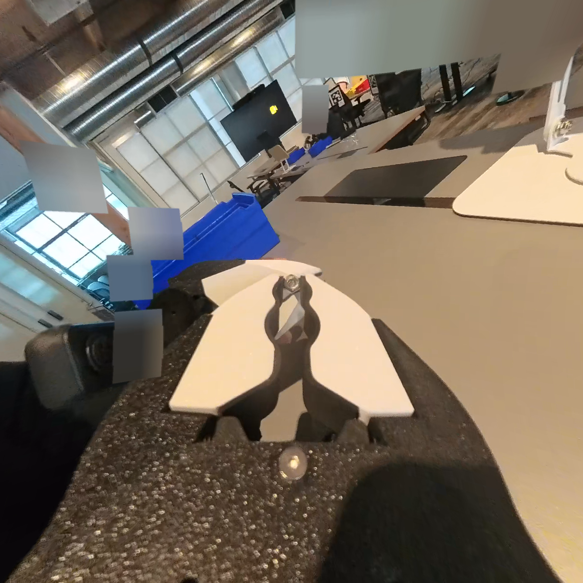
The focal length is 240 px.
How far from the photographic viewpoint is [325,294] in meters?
0.105

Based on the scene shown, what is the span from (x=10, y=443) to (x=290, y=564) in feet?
1.238

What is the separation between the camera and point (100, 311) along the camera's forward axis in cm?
166.9

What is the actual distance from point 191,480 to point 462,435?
6.0 centimetres

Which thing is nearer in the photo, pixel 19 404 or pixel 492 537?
pixel 492 537

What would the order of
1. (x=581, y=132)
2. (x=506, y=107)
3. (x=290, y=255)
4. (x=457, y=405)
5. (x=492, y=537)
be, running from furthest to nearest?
1. (x=506, y=107)
2. (x=290, y=255)
3. (x=581, y=132)
4. (x=457, y=405)
5. (x=492, y=537)

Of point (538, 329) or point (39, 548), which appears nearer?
point (39, 548)

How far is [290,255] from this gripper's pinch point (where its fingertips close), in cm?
29.0

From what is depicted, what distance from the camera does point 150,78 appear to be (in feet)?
13.122

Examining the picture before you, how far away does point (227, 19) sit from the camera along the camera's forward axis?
4.139 metres

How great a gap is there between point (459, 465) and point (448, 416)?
0.036 ft

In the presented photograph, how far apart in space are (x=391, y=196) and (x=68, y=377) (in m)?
0.416

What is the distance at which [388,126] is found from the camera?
7.550 ft

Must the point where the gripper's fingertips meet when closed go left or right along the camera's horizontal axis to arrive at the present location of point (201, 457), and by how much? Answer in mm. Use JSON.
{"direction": "left", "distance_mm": 18}

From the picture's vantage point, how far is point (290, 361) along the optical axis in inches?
10.03

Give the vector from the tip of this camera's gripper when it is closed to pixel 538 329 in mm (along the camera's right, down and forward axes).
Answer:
(158, 35, 13)

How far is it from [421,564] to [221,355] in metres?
0.061

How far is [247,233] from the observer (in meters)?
0.454

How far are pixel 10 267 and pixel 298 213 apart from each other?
4.090m

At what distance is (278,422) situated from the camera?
212 millimetres

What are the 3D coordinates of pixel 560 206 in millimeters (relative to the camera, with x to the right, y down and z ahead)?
(224, -70, 204)

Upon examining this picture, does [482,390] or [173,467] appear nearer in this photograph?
[173,467]

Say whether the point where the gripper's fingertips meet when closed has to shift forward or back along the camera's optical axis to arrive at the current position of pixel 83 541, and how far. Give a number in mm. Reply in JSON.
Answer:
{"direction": "back", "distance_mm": 104}

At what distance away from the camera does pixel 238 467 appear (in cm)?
4.8

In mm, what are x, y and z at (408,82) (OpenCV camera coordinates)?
(1121, -2000, 2337)

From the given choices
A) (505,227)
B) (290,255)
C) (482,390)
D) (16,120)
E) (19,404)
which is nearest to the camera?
(482,390)

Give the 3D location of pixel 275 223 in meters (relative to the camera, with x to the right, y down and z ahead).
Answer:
(-0.040, -0.166, 0.596)
